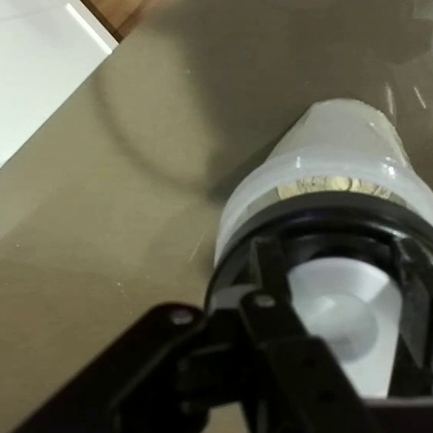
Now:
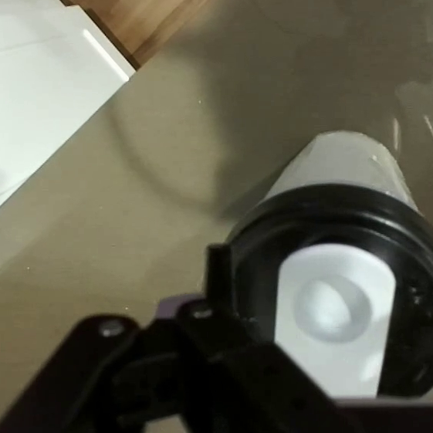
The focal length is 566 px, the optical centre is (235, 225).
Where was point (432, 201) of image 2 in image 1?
[427, 168]
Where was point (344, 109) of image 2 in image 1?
[335, 77]
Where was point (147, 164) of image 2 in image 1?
[135, 137]
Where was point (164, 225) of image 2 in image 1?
[155, 200]
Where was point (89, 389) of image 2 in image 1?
on the gripper
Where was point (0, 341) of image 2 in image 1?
out of view
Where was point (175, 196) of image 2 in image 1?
[165, 170]
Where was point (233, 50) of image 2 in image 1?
[221, 18]
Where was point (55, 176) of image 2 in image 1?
[41, 152]
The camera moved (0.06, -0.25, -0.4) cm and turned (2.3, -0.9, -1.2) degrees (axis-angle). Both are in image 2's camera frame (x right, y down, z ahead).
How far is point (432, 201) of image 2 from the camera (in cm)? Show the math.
In image 1: (427, 168)
Lens distortion: small
Corrected for the turn = (427, 168) rotated by (-2.3, 0.9, 1.2) degrees = (437, 195)
Parallax in y = 195 - 201 = -6 px, too small to triangulate
Depth by eye ≈ 33.3 cm
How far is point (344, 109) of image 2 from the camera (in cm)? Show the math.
In image 1: (335, 77)
Lens distortion: small
Corrected for the turn = (335, 77) rotated by (-2.3, 0.9, 1.2) degrees = (346, 103)
Parallax in y = 103 - 109 = -6 px, too small to triangulate
Depth by eye ≈ 32.1 cm
